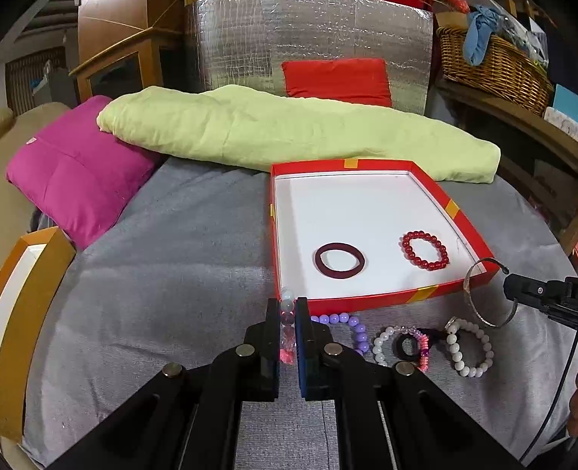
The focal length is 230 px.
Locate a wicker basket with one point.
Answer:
(493, 67)

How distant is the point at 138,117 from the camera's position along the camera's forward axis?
1.033ft

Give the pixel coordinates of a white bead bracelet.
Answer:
(468, 348)

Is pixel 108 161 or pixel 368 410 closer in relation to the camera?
pixel 368 410

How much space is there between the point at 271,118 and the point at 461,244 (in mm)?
371

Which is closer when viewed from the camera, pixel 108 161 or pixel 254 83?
pixel 108 161

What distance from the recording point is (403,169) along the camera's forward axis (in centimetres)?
39.2

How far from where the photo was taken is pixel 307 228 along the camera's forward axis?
0.290 metres

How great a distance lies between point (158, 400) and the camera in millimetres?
49

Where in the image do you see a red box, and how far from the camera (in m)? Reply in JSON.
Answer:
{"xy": [362, 298], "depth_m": 0.183}

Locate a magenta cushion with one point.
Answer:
(73, 169)

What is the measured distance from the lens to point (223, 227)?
11.92 inches

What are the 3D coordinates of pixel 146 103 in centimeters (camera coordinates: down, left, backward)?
(-24.7, 26.2, -32.3)

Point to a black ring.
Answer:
[404, 344]

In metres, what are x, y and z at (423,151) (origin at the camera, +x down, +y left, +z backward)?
(-0.174, -0.276, -0.400)

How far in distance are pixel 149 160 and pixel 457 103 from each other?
1.232 m

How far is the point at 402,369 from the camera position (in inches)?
2.52

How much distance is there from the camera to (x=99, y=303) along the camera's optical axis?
205mm

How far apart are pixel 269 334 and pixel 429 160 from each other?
0.464 meters

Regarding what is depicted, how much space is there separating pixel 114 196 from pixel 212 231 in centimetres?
22.8

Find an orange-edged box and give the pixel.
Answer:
(16, 318)

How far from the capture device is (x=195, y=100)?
0.378 metres

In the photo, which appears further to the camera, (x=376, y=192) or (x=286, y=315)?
(x=376, y=192)
